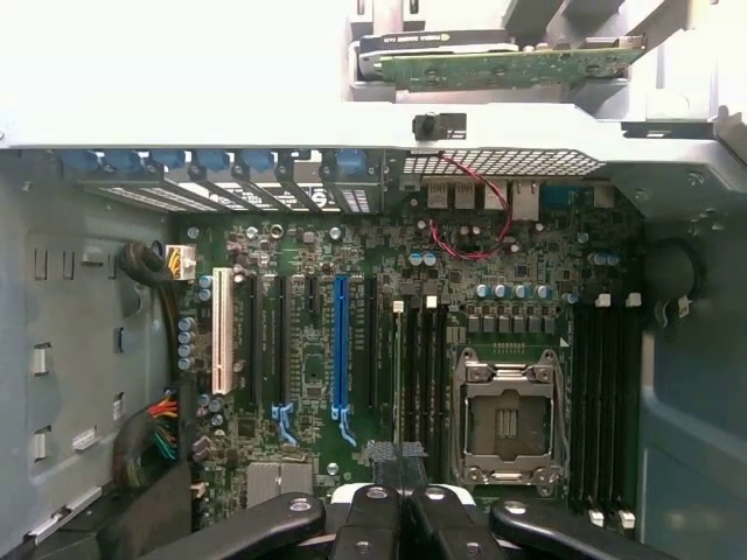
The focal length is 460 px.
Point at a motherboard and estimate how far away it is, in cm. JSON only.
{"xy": [339, 338], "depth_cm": 31.7}
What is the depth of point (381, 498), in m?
0.10
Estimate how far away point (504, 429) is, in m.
0.32
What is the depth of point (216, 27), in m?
0.33
